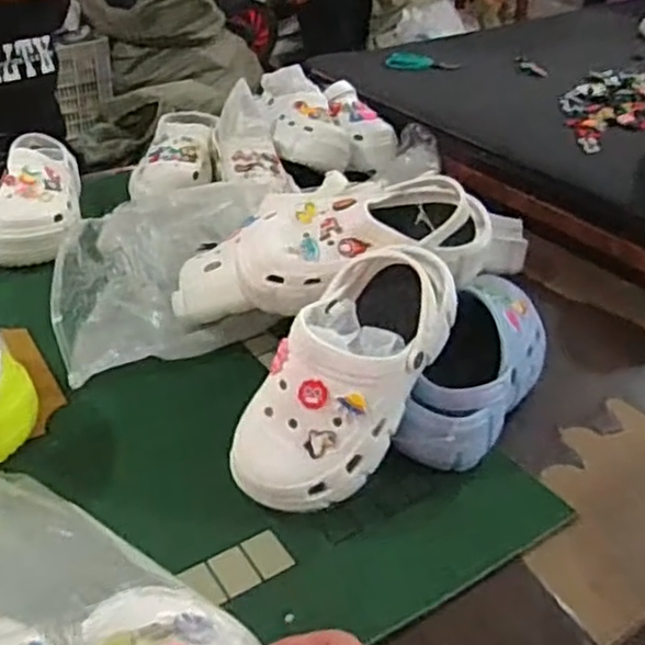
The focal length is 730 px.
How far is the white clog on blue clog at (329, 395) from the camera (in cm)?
62.8
